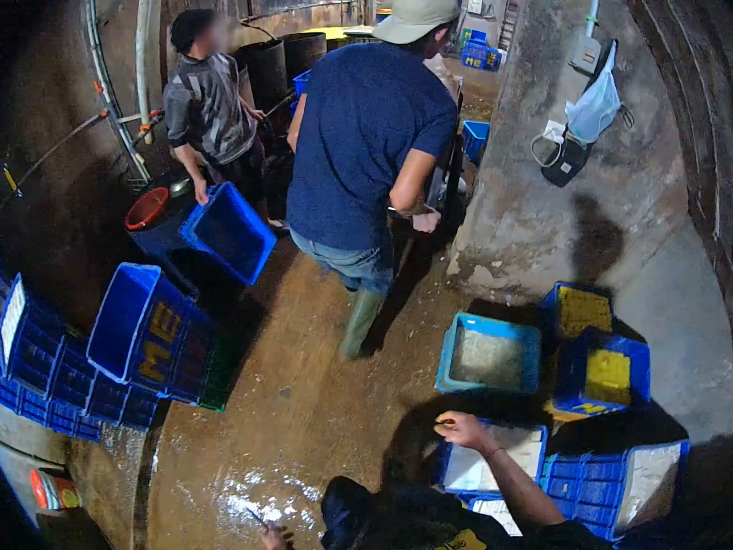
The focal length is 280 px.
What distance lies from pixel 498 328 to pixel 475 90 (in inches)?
176.29

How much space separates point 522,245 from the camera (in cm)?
129.6

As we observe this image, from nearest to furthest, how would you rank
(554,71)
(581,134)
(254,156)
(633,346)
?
(554,71), (581,134), (633,346), (254,156)

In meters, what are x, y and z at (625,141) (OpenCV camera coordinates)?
(0.950, -0.512, 0.622)

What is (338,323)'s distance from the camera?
1567 mm

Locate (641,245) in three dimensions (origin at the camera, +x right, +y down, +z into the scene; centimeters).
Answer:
(134.2, -15.1, 88.7)

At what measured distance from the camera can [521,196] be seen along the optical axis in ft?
3.429

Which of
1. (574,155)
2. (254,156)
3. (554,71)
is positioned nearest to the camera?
(554,71)

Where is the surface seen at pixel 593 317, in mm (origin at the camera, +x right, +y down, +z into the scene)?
(1297, 243, 1231)

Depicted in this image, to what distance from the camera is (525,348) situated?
3.976ft

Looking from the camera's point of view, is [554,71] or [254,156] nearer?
[554,71]

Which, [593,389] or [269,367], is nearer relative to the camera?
[593,389]

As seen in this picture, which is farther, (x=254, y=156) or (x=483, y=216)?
(x=254, y=156)

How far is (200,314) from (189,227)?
0.398 metres

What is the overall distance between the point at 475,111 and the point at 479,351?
3.026 metres

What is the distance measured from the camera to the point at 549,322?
1.148 meters

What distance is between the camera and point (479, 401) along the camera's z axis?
1.277 m

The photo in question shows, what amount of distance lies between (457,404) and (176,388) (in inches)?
53.36

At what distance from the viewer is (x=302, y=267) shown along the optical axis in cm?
180.6

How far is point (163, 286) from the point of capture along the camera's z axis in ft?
2.951

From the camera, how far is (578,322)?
3.980 feet

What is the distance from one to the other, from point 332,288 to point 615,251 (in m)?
1.630

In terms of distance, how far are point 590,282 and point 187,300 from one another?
2064mm
